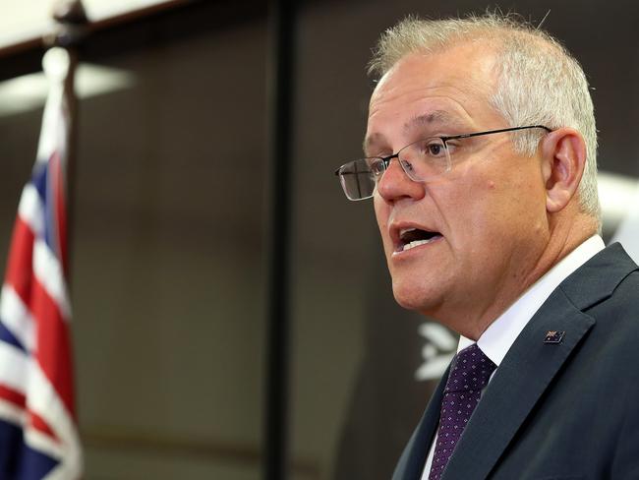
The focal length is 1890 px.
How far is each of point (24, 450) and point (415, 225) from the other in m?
2.63

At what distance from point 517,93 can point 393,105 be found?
0.83 feet

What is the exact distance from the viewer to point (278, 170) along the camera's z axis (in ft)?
17.8

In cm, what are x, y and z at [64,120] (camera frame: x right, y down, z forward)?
(-79, -37, 587)

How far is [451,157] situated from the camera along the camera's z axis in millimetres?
2961

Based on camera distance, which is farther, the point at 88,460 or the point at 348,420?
the point at 88,460

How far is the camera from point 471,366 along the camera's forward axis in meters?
2.93

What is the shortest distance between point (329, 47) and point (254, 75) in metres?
0.42

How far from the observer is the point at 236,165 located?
5676 mm

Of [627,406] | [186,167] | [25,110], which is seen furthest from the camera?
[25,110]

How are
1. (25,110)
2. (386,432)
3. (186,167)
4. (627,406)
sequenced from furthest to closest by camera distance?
(25,110) → (186,167) → (386,432) → (627,406)

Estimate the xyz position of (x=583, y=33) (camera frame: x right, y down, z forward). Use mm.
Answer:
(587, -458, 4207)

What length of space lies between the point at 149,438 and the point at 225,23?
1309mm

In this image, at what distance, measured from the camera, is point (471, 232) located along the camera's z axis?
2.89m

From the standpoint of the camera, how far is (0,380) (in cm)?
542

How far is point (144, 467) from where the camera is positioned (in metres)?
5.92

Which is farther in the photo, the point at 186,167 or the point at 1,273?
the point at 1,273

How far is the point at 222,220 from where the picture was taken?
572cm

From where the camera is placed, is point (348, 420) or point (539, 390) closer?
point (539, 390)

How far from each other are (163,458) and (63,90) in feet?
3.89

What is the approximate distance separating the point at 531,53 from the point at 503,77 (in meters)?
0.07

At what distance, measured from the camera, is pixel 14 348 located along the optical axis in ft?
18.1

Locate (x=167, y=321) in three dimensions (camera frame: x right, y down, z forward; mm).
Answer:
(-474, 253, 5902)
